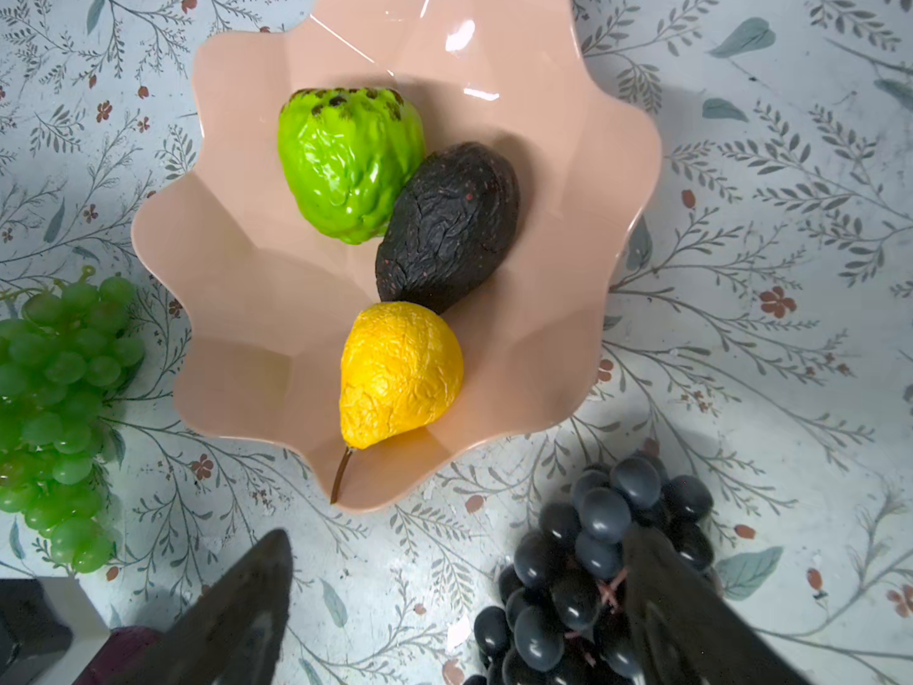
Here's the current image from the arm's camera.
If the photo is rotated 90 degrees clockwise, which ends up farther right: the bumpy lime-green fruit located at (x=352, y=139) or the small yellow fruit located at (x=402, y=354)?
The bumpy lime-green fruit

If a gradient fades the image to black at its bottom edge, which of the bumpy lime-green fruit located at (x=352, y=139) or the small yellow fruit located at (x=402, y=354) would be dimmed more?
The small yellow fruit

